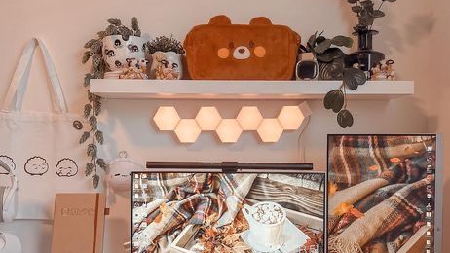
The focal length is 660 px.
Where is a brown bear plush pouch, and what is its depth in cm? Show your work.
Pixel: (241, 51)
Edges: (185, 49), (296, 51)
Size in pixels = sqrt((296 - 185)^2 + (51 - 49)^2) = 111 px
True size: about 30.1 cm
Depth = focal length * true size / size in pixels = 660 * 30.1 / 111 = 179.0 cm
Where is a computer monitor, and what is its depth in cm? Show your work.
Pixel: (228, 229)
Edges: (132, 229), (323, 229)
Size in pixels = 323 - 132 = 191 px
True size: about 51.7 cm
Depth = focal length * true size / size in pixels = 660 * 51.7 / 191 = 178.6 cm
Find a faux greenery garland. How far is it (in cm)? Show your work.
Pixel: (96, 99)
Edges: (93, 185), (110, 19)
Size in pixels = sqrt((110 - 93)^2 + (185 - 19)^2) = 167 px
True size: about 47.9 cm
Depth = focal length * true size / size in pixels = 660 * 47.9 / 167 = 189.3 cm
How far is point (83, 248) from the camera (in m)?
1.826
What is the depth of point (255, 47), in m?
1.787
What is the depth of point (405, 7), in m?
1.946
